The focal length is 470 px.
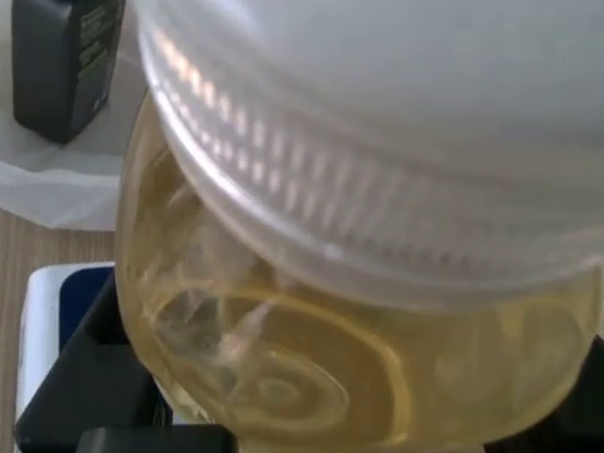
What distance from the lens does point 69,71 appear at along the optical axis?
0.250 m

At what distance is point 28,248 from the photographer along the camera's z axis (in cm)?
23.4

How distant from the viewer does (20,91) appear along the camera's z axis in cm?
26.4

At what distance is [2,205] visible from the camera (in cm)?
23.7

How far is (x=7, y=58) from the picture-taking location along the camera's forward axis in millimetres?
292

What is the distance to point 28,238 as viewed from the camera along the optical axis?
0.237 m

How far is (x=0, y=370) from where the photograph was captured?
198mm

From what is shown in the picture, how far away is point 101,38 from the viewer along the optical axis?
0.843 ft

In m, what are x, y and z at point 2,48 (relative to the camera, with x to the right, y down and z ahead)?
(-0.195, -0.116, 0.292)

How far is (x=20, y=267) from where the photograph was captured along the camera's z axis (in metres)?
0.227

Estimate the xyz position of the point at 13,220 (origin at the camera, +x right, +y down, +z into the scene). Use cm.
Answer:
(-15.3, -0.3, 23.9)

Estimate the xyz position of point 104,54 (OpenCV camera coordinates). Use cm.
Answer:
(-11.8, -10.3, 27.4)
